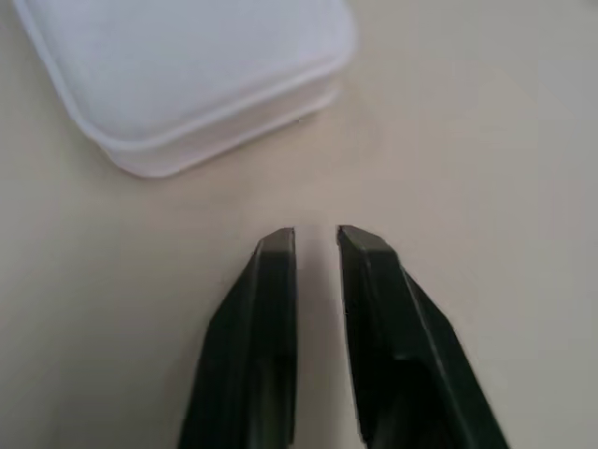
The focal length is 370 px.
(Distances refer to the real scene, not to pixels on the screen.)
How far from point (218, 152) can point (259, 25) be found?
0.036 m

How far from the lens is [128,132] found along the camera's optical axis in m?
0.084

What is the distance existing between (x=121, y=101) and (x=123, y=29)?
0.063ft

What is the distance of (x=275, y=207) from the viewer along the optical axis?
4.30 inches

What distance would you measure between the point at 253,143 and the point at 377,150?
4.0cm

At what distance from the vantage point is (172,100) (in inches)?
3.35

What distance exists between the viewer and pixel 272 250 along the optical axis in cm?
7.5

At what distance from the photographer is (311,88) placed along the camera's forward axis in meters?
0.098

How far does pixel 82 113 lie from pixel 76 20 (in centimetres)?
2.4

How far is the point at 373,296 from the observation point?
64 mm

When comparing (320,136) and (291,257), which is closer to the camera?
(291,257)

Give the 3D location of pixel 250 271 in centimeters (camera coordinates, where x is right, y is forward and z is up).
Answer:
(-0.8, 7.1, -0.9)

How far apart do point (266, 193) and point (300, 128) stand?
0.082ft

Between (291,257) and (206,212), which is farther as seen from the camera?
(206,212)

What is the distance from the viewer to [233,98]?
0.088 m

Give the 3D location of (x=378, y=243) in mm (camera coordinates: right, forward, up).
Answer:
(18, 78, -4)

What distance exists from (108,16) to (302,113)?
0.056 meters

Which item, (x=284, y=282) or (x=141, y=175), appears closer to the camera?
(x=284, y=282)

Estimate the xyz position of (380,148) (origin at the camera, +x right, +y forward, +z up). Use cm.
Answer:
(2.8, 12.0, 2.5)

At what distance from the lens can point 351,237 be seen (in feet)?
0.270

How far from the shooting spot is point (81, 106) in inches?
3.32
